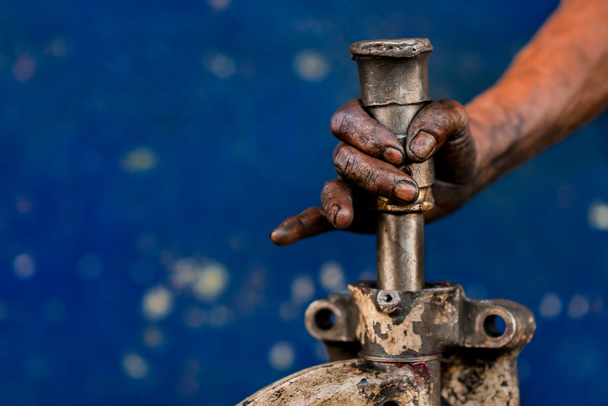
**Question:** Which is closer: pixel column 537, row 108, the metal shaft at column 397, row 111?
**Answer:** metal shaft at column 397, row 111

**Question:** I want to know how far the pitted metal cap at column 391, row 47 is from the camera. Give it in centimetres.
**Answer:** 78.7

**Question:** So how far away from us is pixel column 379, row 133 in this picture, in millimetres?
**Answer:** 803

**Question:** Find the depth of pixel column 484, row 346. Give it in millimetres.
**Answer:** 838

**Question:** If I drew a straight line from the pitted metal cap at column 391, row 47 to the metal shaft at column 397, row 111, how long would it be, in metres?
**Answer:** 0.049

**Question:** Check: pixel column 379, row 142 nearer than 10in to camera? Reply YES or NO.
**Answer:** NO

